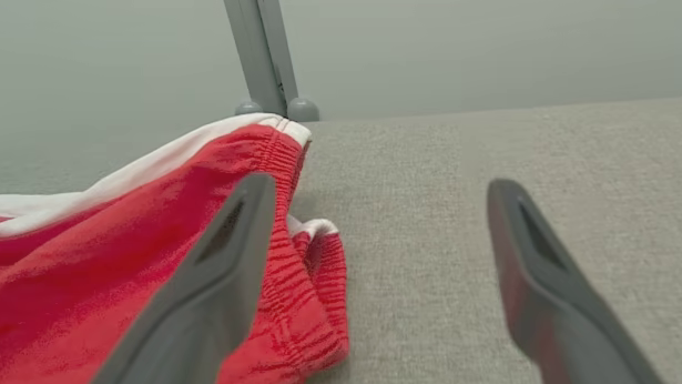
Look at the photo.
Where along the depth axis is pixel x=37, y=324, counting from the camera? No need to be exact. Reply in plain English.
I'd say 0.21 metres.

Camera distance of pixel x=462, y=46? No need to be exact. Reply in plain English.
0.61 metres from the camera.

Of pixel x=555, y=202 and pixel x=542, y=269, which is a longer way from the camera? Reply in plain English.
It's pixel x=555, y=202.

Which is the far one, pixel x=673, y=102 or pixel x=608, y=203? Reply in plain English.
I'd go with pixel x=673, y=102.

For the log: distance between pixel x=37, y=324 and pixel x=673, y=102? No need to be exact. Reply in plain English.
Looks like 0.39 metres.

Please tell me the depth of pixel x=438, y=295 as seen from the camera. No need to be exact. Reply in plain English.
Maybe 0.22 metres.

